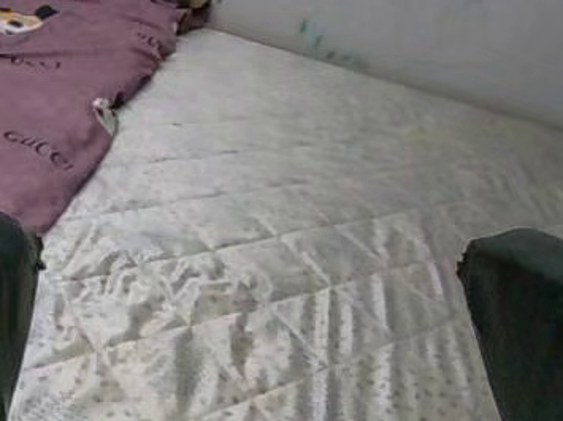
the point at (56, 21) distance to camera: 105.8 centimetres
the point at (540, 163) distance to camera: 123.6 centimetres
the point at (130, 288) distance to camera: 62.2 centimetres
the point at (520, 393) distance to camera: 9.1 centimetres
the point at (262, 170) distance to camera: 90.8 centimetres
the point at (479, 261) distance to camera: 10.5 centimetres
